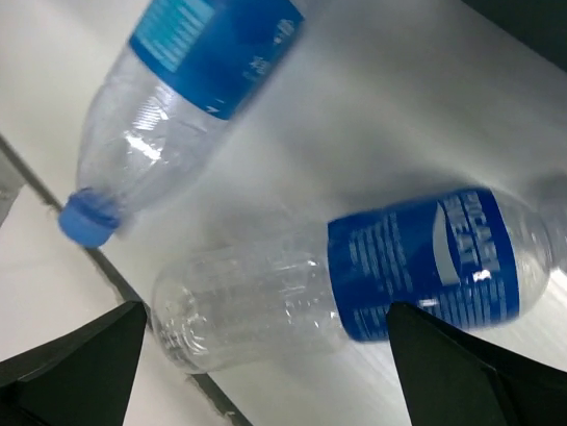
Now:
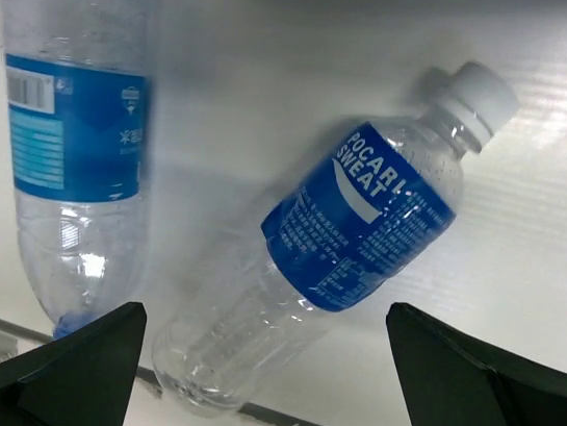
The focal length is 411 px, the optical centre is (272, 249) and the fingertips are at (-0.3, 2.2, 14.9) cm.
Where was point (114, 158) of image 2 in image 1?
[234, 75]
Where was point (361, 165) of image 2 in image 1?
[466, 227]
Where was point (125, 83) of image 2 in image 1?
[288, 15]
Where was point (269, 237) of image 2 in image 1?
[334, 240]
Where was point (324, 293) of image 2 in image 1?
[359, 320]
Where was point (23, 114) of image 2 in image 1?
out of view
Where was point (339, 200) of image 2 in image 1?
[426, 246]
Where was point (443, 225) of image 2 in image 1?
[502, 322]
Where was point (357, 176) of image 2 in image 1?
[456, 234]
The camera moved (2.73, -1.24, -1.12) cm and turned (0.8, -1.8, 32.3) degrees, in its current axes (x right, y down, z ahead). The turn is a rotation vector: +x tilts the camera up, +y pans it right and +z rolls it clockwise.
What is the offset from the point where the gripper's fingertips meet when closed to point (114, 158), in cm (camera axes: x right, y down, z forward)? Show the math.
Match in image 1: (234, 75)
Lens distortion: small
Corrected for the turn = (234, 75) rotated by (-0.8, 1.8, -32.3) degrees = (162, 126)
Parallax in x = 162 − 114 = 48 px
Pixels from centre = 162 − 272 = -110 px
Depth = (focal length × move right − pixels from centre × move ahead) / parallax = (411 × 2.73 − (-110) × (-1.12)) / 48 = (1122.03 − 123.2) / 48 = 998.83 / 48 = 20.8 cm
Right of the camera = (x − centre x) × depth / focal length = (114 − 272) × 20.8 / 411 = -8.0 cm
Down from the camera = (y − centre y) × depth / focal length = (158 − 249) × 20.8 / 411 = -4.6 cm
From the fingertips = (right, down, depth) − fingertips = (-8.0, -4.6, 20.8) − (-0.3, 2.2, 14.9) = (-7.7, -6.8, 5.9) cm
Would the fingertips close on that exact spot? no
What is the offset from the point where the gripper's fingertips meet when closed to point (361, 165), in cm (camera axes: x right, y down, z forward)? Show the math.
Match in image 1: (466, 227)
Lens distortion: small
Corrected for the turn = (466, 227) rotated by (-0.8, 1.8, -32.3) degrees = (440, 127)
Parallax in x = 440 − 361 = 79 px
Pixels from centre = 440 − 272 = 168 px
Depth = (focal length × move right − pixels from centre × move ahead) / parallax = (411 × 2.73 − 168 × (-1.12)) / 79 = (1122.03 − (-188.16)) / 79 = 1310.19 / 79 = 16.6 cm
Right of the camera = (x − centre x) × depth / focal length = (361 − 272) × 16.6 / 411 = 3.6 cm
Down from the camera = (y − centre y) × depth / focal length = (165 − 249) × 16.6 / 411 = -3.4 cm
From the fingertips = (right, down, depth) − fingertips = (3.6, -3.4, 16.6) − (-0.3, 2.2, 14.9) = (3.9, -5.6, 1.7) cm
Would the fingertips close on that exact spot? no
